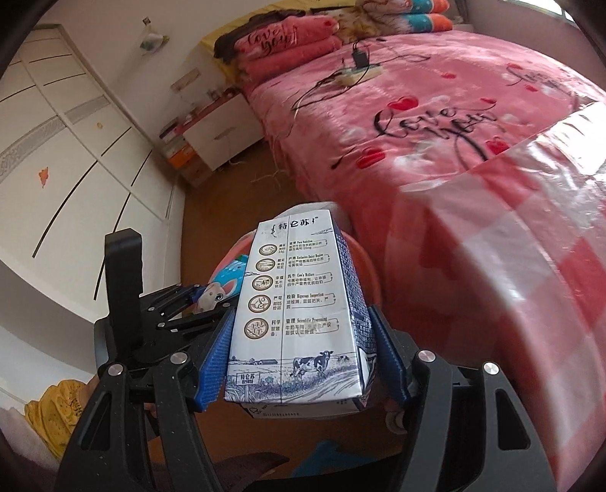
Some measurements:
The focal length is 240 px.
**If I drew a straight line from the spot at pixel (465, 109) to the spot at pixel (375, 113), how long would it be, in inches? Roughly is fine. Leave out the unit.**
8

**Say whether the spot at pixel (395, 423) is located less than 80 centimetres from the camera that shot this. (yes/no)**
Yes.

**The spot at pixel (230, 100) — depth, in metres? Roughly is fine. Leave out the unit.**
1.31

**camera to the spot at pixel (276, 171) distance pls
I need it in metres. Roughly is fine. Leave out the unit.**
1.30

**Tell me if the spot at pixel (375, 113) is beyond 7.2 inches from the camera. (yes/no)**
Yes.

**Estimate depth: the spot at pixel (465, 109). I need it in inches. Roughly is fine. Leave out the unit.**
14

